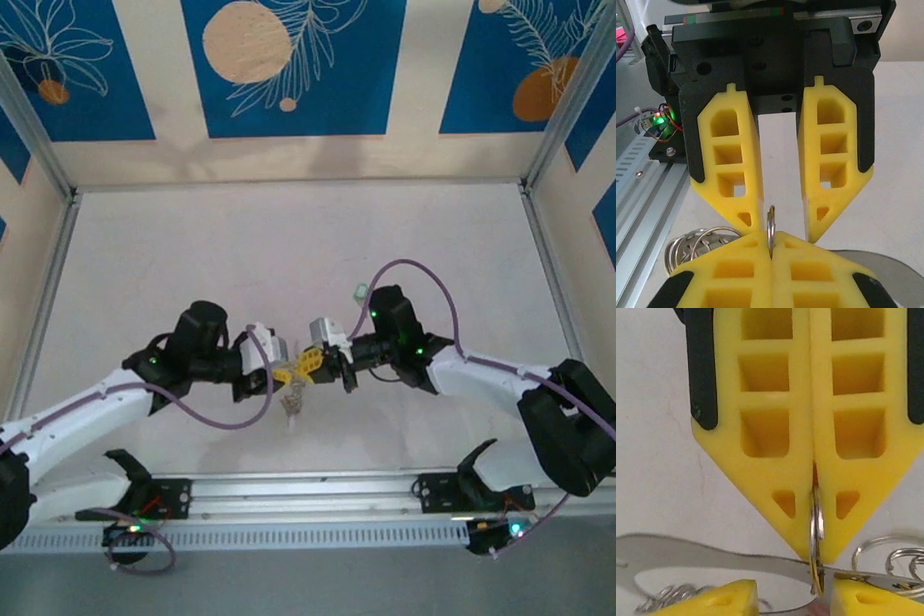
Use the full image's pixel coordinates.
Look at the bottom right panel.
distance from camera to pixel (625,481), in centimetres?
Approx. 28.1 centimetres
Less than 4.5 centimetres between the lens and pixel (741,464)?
No
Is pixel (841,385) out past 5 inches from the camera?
No
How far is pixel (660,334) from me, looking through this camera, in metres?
Approx. 0.367 metres
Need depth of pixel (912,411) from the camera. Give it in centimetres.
Approx. 7.4 centimetres
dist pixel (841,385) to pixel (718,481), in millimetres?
Approx. 203 millimetres
